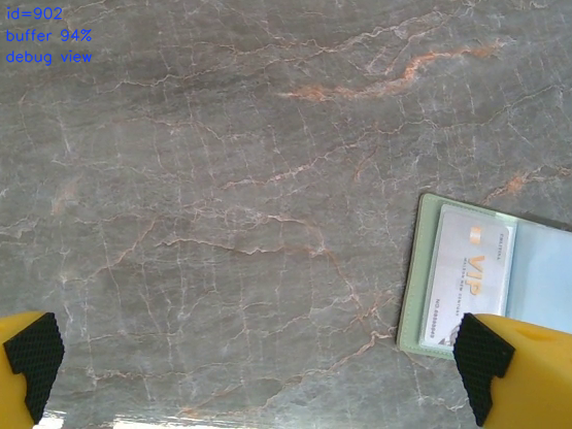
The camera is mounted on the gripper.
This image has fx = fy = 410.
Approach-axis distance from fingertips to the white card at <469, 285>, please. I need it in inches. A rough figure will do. About 6 inches, forward only.
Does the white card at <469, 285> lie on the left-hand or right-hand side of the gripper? Right, judging by the image.
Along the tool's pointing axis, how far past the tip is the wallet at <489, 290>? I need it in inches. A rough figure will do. Roughly 6 inches ahead of the tips.
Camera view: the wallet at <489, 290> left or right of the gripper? Confirmed: right.
